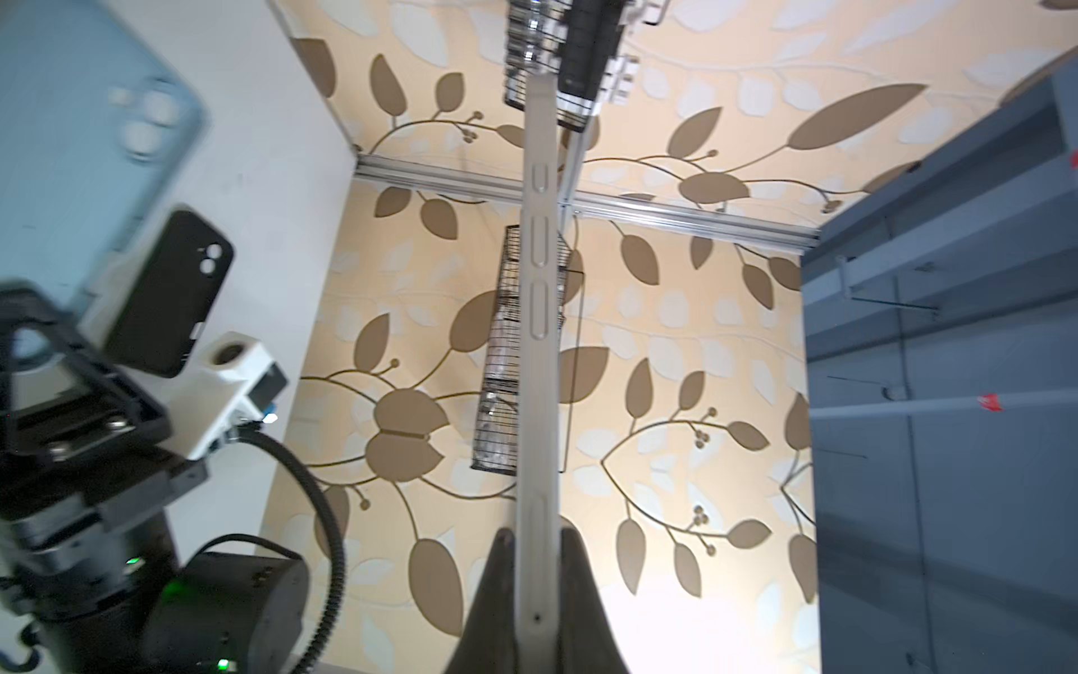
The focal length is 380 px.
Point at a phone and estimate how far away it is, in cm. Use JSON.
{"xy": [163, 317], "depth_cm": 36.8}
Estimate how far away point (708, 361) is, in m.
0.741
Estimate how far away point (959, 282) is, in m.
2.283
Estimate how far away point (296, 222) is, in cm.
55.7
